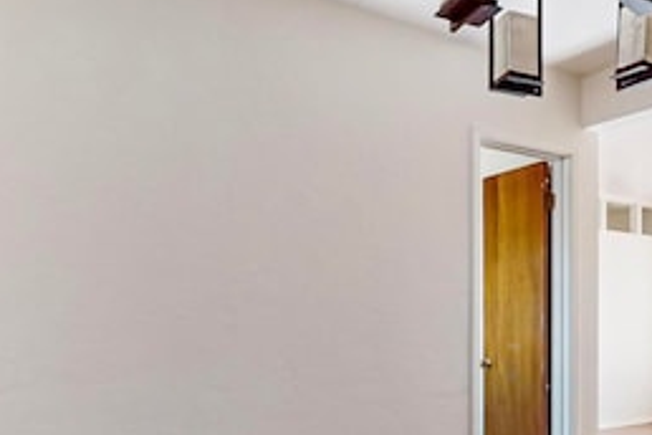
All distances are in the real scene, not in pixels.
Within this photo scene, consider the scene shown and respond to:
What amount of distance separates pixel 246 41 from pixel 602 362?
233 inches

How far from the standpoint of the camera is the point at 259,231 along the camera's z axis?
2.97 meters

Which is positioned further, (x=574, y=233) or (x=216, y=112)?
(x=574, y=233)

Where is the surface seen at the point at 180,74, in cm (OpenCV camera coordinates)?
(-52, -52, 291)

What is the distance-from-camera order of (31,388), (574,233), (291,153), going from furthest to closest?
1. (574,233)
2. (291,153)
3. (31,388)

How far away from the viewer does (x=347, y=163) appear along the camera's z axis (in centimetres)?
320

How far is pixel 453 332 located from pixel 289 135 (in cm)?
121

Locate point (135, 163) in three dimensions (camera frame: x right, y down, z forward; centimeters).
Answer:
(-66, -18, 278)

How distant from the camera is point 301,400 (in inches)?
116

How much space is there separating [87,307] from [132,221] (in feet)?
1.15

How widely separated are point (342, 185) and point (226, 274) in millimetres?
662

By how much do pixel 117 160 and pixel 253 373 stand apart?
37.2 inches

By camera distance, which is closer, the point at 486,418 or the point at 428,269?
the point at 428,269

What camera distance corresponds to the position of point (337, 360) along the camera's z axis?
3.05 metres

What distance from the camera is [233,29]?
9.97 ft

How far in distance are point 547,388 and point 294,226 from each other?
72.2 inches

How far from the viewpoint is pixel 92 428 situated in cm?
259

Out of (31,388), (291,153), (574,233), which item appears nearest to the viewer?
(31,388)

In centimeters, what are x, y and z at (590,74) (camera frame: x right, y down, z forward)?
(151, -80, 388)

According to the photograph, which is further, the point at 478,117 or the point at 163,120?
the point at 478,117

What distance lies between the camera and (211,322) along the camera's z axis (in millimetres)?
2827

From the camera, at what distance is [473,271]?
3.42 m

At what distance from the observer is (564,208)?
384 centimetres
